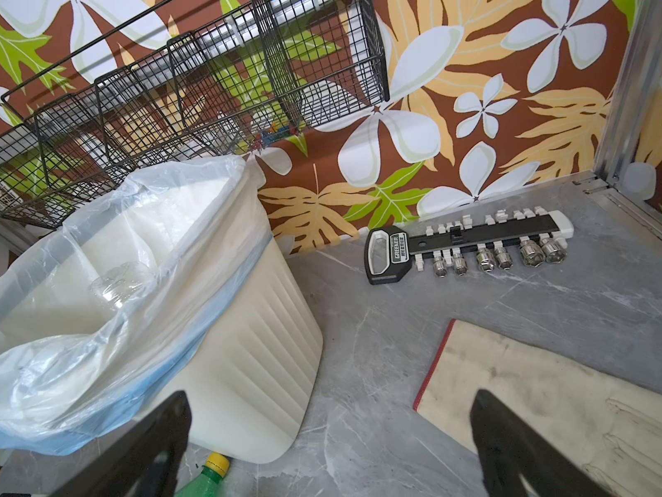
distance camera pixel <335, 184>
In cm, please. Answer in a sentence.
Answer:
The estimated depth of pixel <335, 184> from the camera is 55.4 cm.
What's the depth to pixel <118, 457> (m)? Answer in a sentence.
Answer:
The z-distance from the camera to pixel <118, 457> is 0.068 m.
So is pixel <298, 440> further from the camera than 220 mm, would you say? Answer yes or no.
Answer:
yes
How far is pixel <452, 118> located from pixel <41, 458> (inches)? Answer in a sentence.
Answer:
The straight-line distance between pixel <452, 118> and pixel <41, 458> is 36.0 in.
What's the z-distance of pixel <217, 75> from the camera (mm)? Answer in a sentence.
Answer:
Along the camera's viewing axis, pixel <217, 75> is 430 mm out.
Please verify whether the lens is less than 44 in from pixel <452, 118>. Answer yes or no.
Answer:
yes
